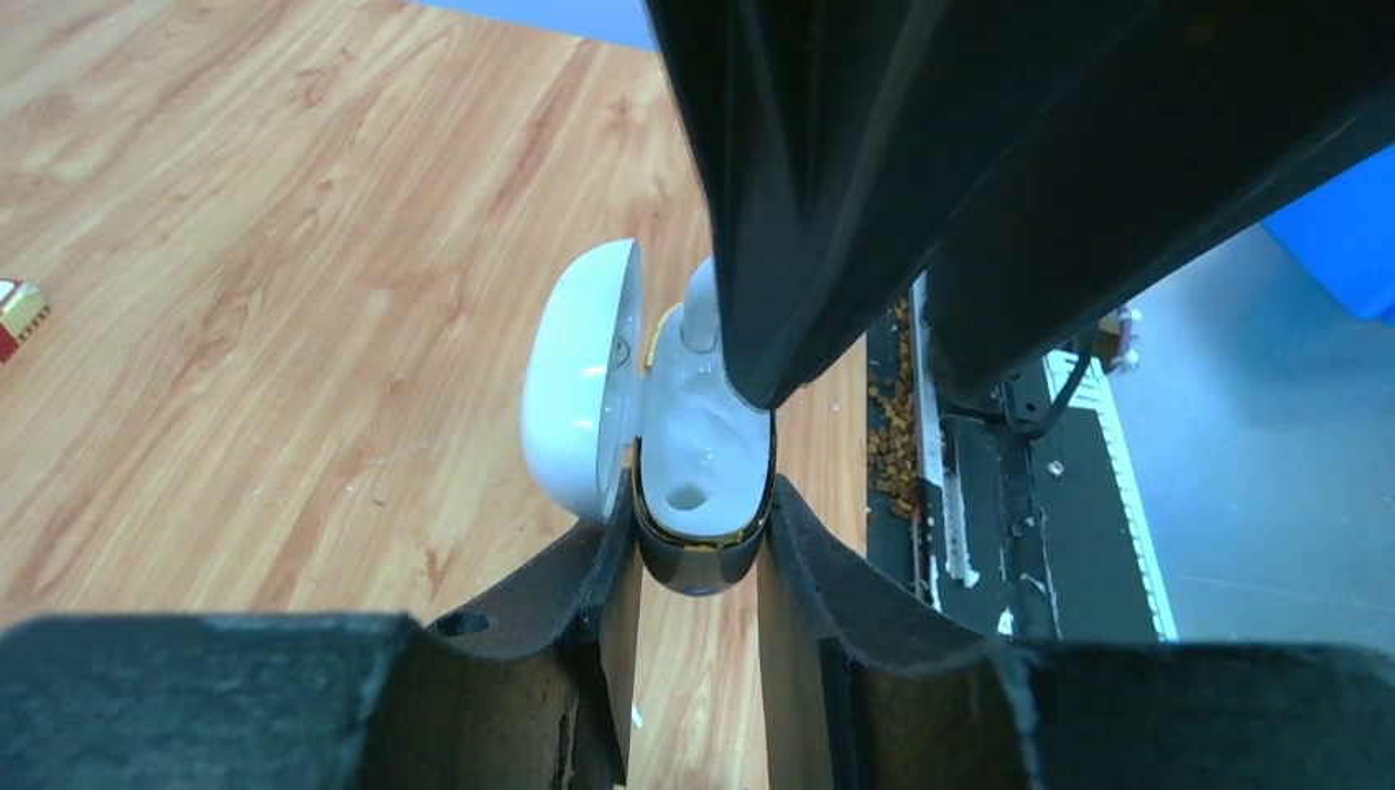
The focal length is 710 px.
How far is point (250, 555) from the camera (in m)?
0.316
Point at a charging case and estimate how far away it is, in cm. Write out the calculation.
Position in the image: (607, 404)
Edges: (525, 380), (774, 448)
Apparent span = sqrt((774 - 525)^2 + (448 - 380)^2) = 258 px
Actual span: about 4.1 cm
Depth = focal length * actual span / apparent span = 710 * 4.1 / 258 = 11.3 cm
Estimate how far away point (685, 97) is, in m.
0.085
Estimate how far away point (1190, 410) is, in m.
0.459
